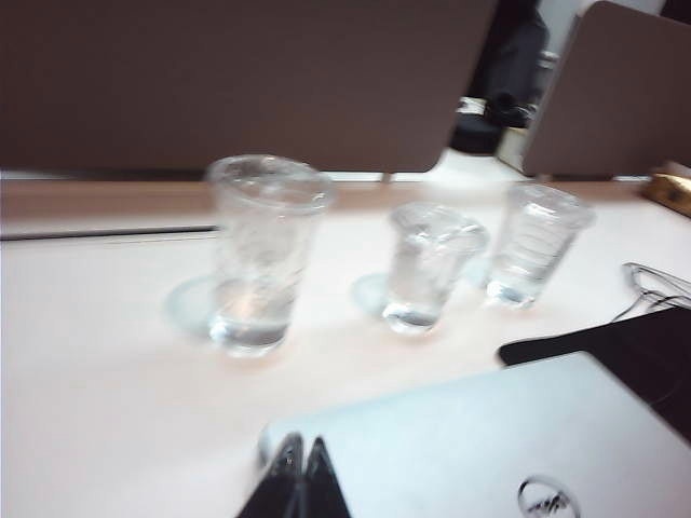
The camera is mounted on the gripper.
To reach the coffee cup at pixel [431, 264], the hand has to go right.
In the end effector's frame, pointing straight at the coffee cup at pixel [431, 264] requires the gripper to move down.
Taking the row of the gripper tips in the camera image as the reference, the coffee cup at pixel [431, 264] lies above it.
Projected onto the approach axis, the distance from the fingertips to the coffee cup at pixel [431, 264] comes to 12.8 inches.
